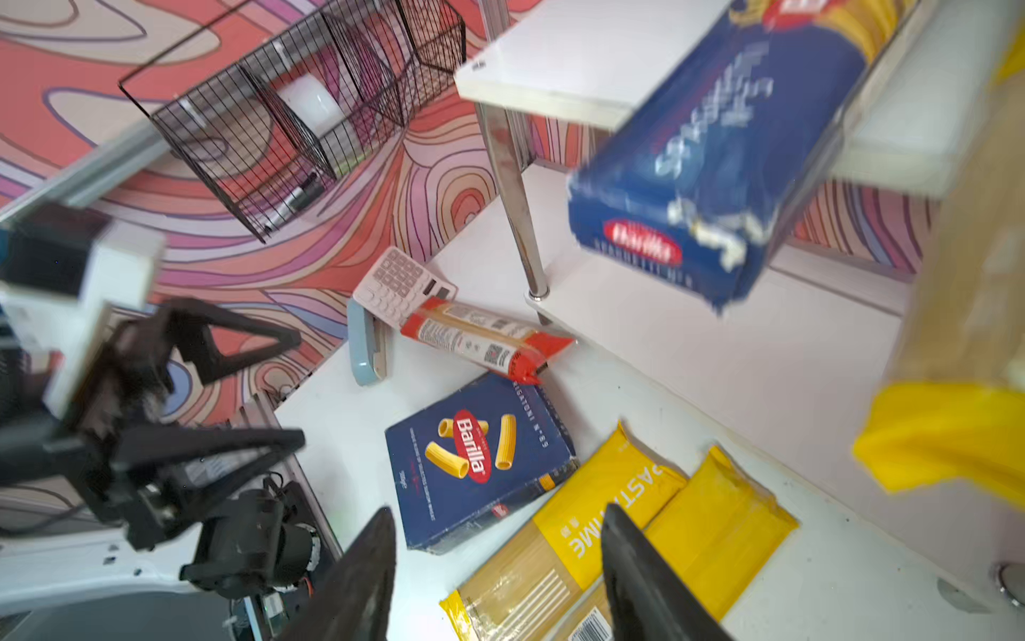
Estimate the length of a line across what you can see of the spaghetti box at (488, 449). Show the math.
True size ≈ 20.0 cm
Endpoints: (398, 500), (555, 412)
Size in the image = √((555 − 398)² + (500 − 412)²) = 180 px
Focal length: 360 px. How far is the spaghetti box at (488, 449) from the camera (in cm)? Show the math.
Depth = focal length × true size / size in the image = 360 × 20.0 / 180 = 40.0 cm
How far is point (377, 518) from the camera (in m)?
0.09
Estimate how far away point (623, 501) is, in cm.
38.0
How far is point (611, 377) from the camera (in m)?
0.49
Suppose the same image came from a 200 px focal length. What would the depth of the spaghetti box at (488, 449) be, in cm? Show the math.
Depth = focal length × true size / size in the image = 200 × 20.0 / 180 = 22.2 cm
